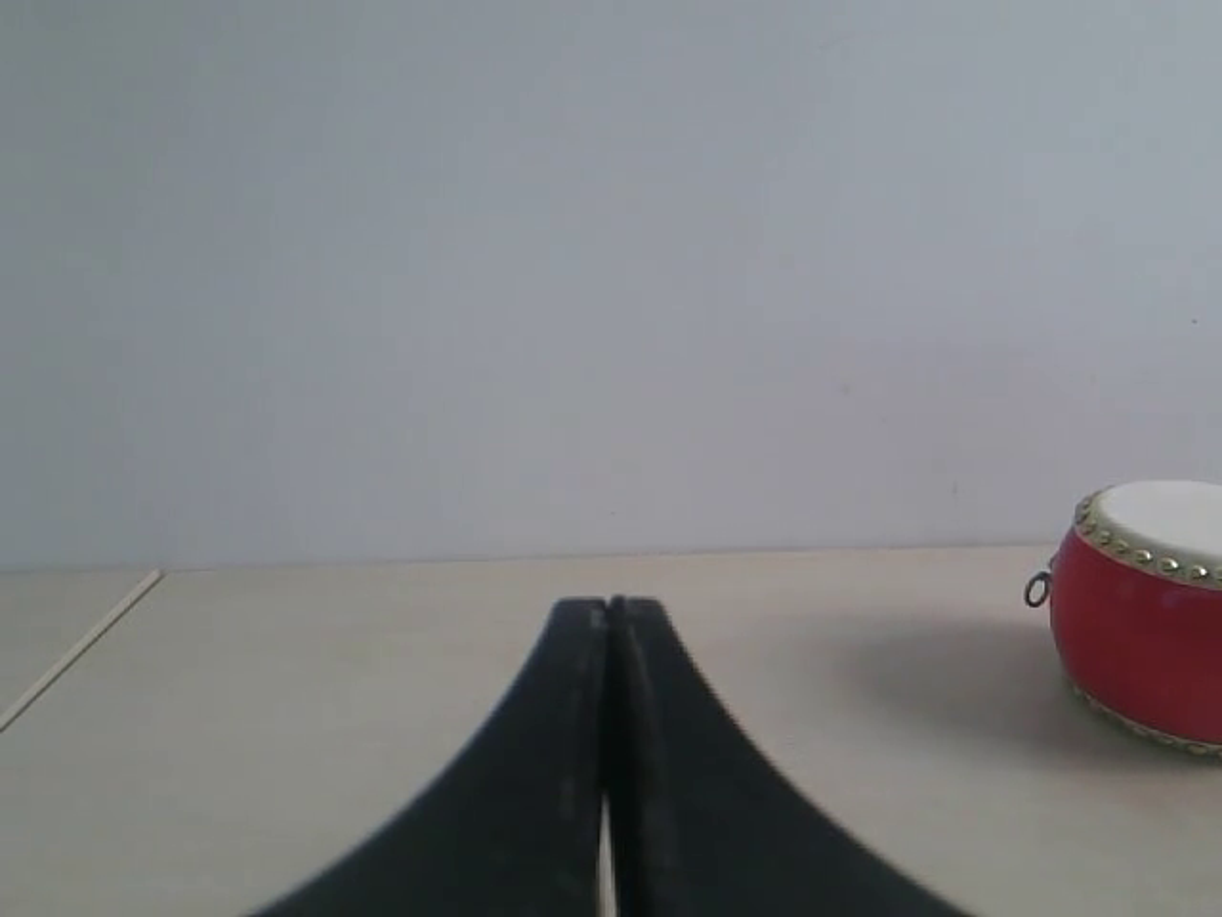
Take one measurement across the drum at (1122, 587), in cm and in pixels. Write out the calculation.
Real size ≈ 12.2 cm
Opposite edges: (1122, 484), (1122, 723)
Size in the image = 723 − 484 = 239 px
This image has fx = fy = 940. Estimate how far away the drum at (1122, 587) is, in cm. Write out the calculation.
Distance = focal length × real size / size in the image = 940 × 12.2 / 239 = 48.0 cm
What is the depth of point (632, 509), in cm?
68.5
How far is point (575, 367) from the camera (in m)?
0.644
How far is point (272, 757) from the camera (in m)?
0.499
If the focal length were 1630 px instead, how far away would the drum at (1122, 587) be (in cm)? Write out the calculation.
Distance = focal length × real size / size in the image = 1630 × 12.2 / 239 = 83.2 cm
